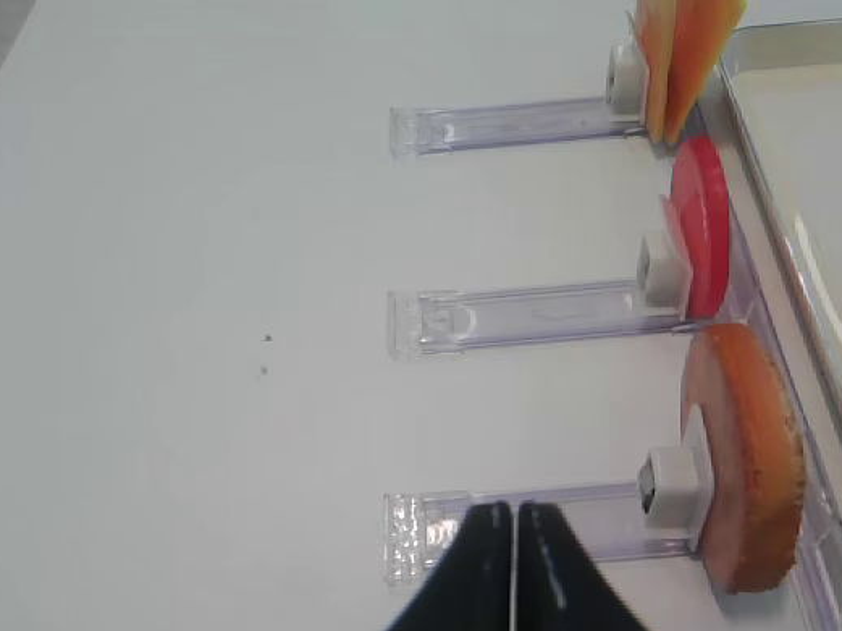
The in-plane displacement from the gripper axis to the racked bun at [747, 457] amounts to 7.7 cm to the right and 5.3 cm down.
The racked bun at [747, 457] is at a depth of 25.3 cm.
